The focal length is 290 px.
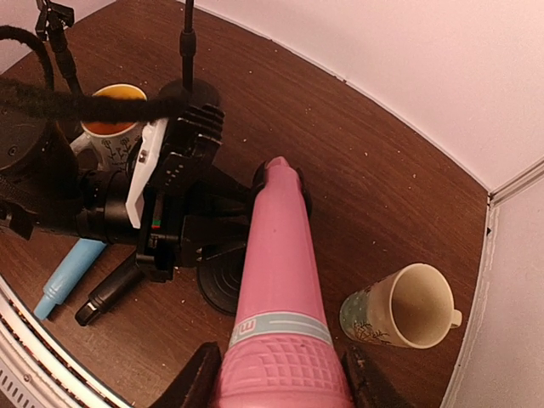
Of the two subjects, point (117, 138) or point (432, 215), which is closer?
point (117, 138)

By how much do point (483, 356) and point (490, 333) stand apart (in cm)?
4.8

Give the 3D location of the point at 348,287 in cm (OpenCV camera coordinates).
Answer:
(10.5, 12.5, 39.8)

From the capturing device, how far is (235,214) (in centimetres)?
23.2

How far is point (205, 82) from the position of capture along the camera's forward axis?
48.3 centimetres

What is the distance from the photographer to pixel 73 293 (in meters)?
0.300

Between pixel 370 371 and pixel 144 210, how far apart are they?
16.4cm

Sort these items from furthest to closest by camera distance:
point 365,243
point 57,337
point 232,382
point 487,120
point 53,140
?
point 487,120 → point 365,243 → point 57,337 → point 53,140 → point 232,382

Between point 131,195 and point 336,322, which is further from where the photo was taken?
point 336,322

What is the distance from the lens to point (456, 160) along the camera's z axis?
1.975ft

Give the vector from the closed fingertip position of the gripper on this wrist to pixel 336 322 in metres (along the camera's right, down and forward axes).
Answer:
(0.081, 0.113, 0.278)

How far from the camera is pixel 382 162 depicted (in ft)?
1.703

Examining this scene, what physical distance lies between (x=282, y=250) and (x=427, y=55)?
564 mm

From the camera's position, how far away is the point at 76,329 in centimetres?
28.3

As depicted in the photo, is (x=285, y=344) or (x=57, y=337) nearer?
(x=285, y=344)

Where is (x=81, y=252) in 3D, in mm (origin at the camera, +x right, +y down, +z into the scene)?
(-243, 64, 299)

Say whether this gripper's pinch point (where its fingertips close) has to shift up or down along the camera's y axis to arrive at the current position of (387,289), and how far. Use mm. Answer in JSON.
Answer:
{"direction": "down", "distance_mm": 35}

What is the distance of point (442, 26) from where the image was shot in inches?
16.39

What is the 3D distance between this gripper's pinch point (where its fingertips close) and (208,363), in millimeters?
27

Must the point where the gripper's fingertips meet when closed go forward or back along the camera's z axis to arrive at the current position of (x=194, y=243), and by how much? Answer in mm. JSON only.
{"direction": "forward", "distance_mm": 98}

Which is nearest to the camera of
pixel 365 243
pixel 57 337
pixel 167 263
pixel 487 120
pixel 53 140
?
pixel 53 140

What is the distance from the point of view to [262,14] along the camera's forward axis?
592 mm

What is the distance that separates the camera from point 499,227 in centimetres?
55.5

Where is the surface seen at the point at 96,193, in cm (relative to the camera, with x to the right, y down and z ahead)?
(-13.1, -0.6, 18.2)

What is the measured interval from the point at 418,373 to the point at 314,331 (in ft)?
1.355

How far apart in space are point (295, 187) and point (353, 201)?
29.6cm

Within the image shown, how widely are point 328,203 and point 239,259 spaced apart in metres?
0.172
